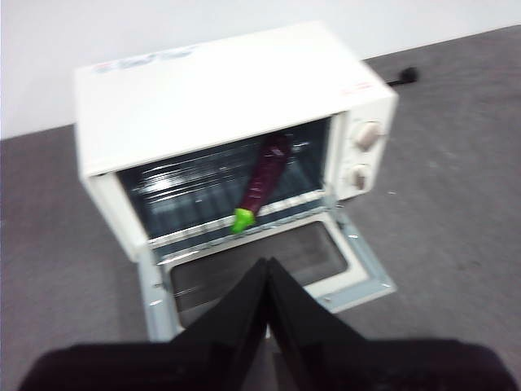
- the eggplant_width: 3.4 cm
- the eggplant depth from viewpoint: 49.3 cm
